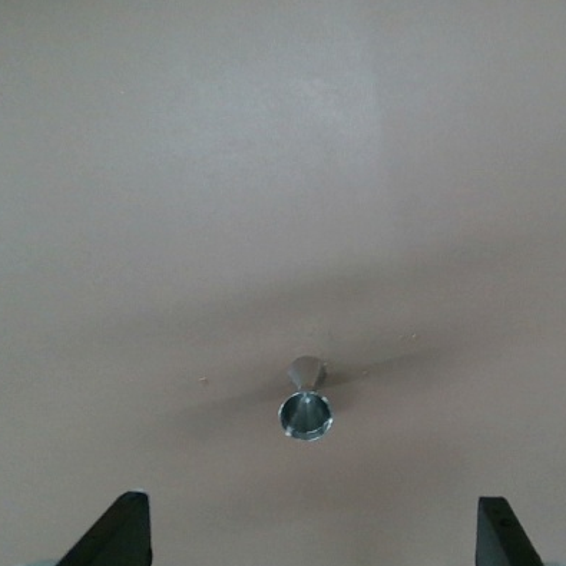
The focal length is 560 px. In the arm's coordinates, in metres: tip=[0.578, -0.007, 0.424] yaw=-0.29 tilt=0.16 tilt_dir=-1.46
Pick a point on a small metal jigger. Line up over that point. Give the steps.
Small metal jigger: at (307, 419)
Spot straight below the gripper: (316, 260)
Error right in the image ≈ -0.013 m
Error up in the image ≈ -0.131 m
Image right, in the arm's axes = (cos(yaw), sin(yaw)) = (cos(-0.29), sin(-0.29)) = (0.958, -0.286)
Image up, in the arm's axes = (-sin(yaw), cos(yaw)) = (0.286, 0.958)
Move = error right × image right + error up × image up = -0.013 × (0.958, -0.286) + (-0.131) × (0.286, 0.958) = (-0.050, -0.122) m
Target = tip + move = (0.578, -0.007) + (-0.050, -0.122) = (0.528, -0.129) m
Distance to move = √((-0.050)² + (-0.122)²) = 0.132 m
Lined up already (within 0.02 m)? 0.132 ≥ 0.02, so no
